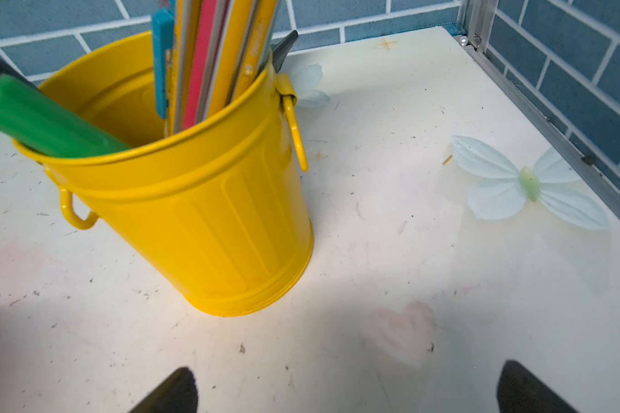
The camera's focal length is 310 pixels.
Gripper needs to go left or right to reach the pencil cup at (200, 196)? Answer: Left
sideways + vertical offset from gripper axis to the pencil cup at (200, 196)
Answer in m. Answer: Left by 0.053 metres, up by 0.038 metres
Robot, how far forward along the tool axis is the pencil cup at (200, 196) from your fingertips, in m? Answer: 0.040 metres
